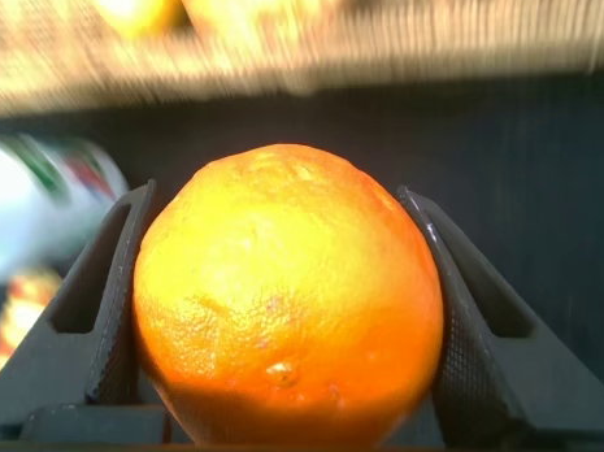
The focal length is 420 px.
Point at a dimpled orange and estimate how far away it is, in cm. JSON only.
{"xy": [287, 296], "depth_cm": 7.7}
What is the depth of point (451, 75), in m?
0.216
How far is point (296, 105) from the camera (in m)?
0.229
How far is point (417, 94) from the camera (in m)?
0.220
